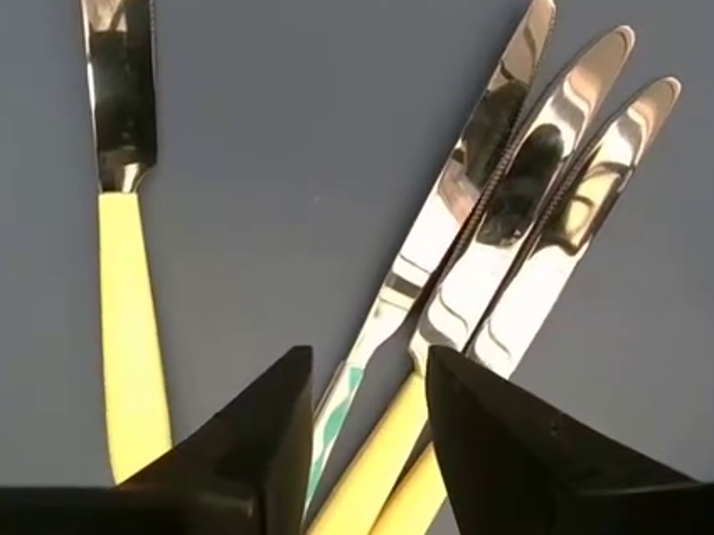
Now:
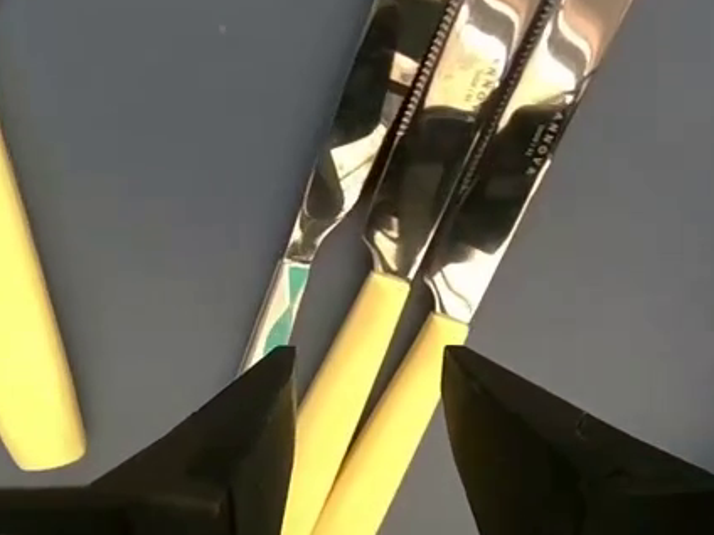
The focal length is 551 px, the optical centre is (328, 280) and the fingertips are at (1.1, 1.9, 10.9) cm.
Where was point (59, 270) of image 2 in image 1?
[180, 375]
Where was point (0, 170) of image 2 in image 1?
[144, 291]
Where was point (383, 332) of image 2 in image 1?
[414, 424]
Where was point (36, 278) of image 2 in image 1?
[159, 369]
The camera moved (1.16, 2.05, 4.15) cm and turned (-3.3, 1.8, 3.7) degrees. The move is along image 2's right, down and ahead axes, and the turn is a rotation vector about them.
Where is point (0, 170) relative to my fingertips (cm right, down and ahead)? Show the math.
In image 1: (144, 291)
Lens distortion: small
Corrected for the turn = (144, 291) rotated by (3.3, -1.8, -3.7) degrees = (125, 272)
Parallax in x = 125 - 0 = 125 px
Pixels from centre = 125 - 328 = -203 px
Depth = (focal length * move right - pixels from centre * move ahead) / parallax = (551 * 1.16 - (-203) * 4.15) / 125 = (639.16 - (-842.45)) / 125 = 1481.61 / 125 = 11.9 cm
Right of the camera = (x - centre x) * depth / focal length = (0 - 328) * 11.9 / 551 = -7.1 cm
Down from the camera = (y - centre y) * depth / focal length = (170 - 280) * 11.9 / 551 = -2.4 cm
From the fingertips = (right, down, depth) - fingertips = (-7.1, -2.4, 11.9) - (1.1, 1.9, 10.9) = (-8.2, -4.3, 1.0) cm
Between the fingers? no
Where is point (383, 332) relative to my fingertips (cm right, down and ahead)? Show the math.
In image 1: (414, 424)
Lens distortion: small
Corrected for the turn = (414, 424) rotated by (3.3, -1.8, -3.7) degrees = (403, 385)
Parallax in y = 385 - 332 = 53 px
Pixels from centre = 385 - 280 = 105 px
Depth = (focal length * move down - pixels from centre * move ahead) / parallax = (551 * 2.05 - 105 * 4.15) / 53 = (1129.55 - 435.75) / 53 = 693.8 / 53 = 13.1 cm
Right of the camera = (x - centre x) * depth / focal length = (383 - 328) * 13.1 / 551 = 1.3 cm
Down from the camera = (y - centre y) * depth / focal length = (332 - 280) * 13.1 / 551 = 1.2 cm
From the fingertips = (right, down, depth) - fingertips = (1.3, 1.2, 13.1) - (1.1, 1.9, 10.9) = (0.2, -0.7, 2.2) cm
Between the fingers? no
